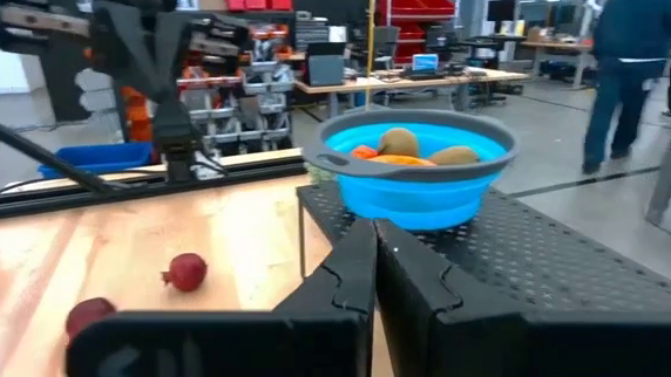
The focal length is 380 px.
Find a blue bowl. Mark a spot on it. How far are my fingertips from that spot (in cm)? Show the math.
Where the fingertips would meet: at (370, 232), depth ≈ 10.9 cm
Blue bowl: at (424, 197), depth ≈ 31.5 cm
Ahead = object depth - fingertip depth = 31.5 - 10.9 = 20.6 cm
Right of the fingertips ≈ 6.5 cm
Down from the fingertips ≈ 0.6 cm
Straight-line distance = √(ahead² + right² + down²) = √(20.6² + 6.5² + 0.6²) = 21.6 cm
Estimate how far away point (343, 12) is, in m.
4.626
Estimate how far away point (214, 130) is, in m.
2.382
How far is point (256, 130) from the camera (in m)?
2.446
